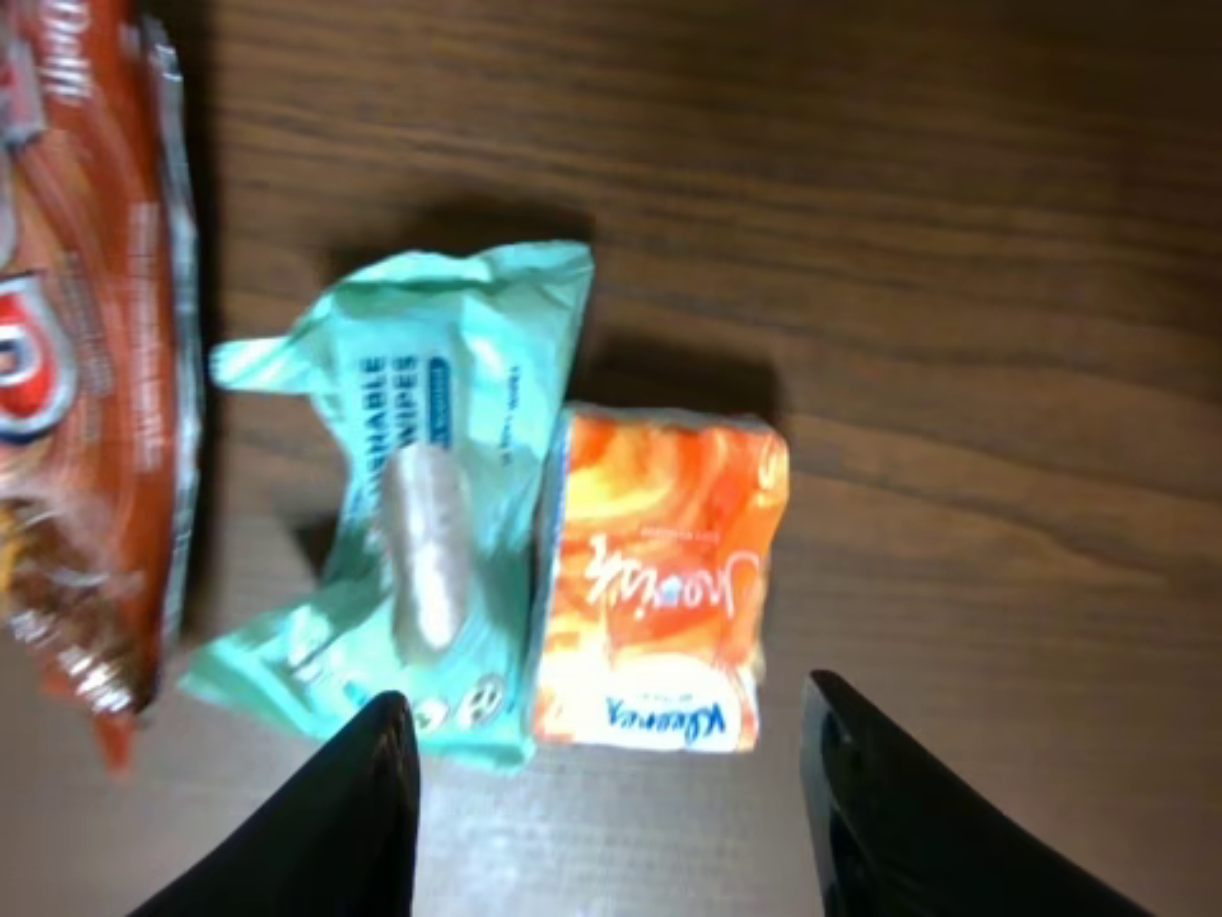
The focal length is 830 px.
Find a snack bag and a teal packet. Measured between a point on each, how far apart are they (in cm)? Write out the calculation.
Snack bag: at (665, 487), depth ≈ 17.3 cm
Teal packet: at (423, 355), depth ≈ 16.1 cm
Gap in the image plane ≈ 5.5 cm
Depth gap = 17.3 − 16.1 = 1.2 cm
Total distance = √(gap in the image plane² + depth gap²) = √(5.5² + 1.2²) = 5.6 cm
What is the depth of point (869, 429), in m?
0.204
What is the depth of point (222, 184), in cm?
19.5
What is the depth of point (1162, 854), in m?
0.220
